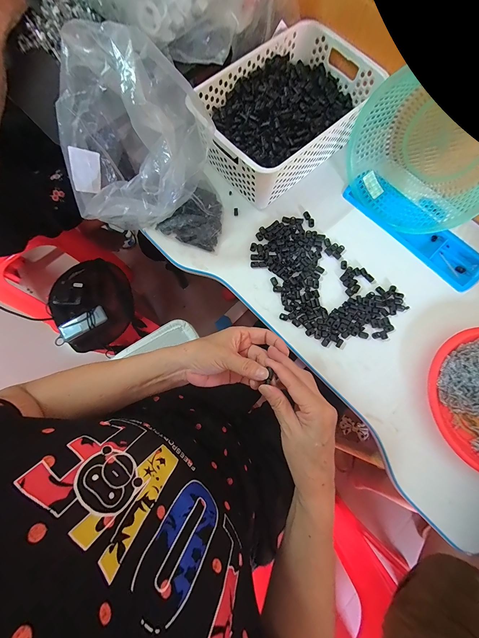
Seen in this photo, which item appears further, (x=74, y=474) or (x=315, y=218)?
(x=315, y=218)

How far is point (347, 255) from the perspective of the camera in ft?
1.570

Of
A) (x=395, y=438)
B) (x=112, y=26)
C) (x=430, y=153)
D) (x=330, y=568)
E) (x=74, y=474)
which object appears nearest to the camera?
(x=74, y=474)

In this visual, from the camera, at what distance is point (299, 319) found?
0.444 m

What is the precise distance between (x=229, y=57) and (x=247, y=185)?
0.234 m

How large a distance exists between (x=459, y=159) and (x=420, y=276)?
210mm

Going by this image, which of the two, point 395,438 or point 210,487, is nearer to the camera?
point 210,487

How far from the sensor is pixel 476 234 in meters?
0.513

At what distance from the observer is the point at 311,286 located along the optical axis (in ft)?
1.506

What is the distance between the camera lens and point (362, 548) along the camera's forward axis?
0.666 m

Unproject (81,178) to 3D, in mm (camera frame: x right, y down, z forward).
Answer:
(-255, -226, 410)

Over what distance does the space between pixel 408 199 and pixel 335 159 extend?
172mm

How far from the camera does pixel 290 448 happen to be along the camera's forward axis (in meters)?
0.265

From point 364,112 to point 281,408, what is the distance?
501mm

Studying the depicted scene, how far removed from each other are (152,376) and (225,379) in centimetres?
9.3

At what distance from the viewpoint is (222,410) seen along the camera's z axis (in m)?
0.458

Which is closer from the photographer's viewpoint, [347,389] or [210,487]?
[210,487]

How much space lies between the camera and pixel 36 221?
2.153ft

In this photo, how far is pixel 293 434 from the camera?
26.5 cm

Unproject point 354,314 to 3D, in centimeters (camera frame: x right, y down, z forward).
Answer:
(20.3, -0.9, 44.8)

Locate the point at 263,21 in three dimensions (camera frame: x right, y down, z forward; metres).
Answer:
(0.043, -0.532, 0.455)

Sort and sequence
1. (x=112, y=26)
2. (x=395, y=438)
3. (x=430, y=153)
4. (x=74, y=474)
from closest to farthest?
(x=74, y=474), (x=112, y=26), (x=395, y=438), (x=430, y=153)

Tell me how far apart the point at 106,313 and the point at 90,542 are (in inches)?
25.93
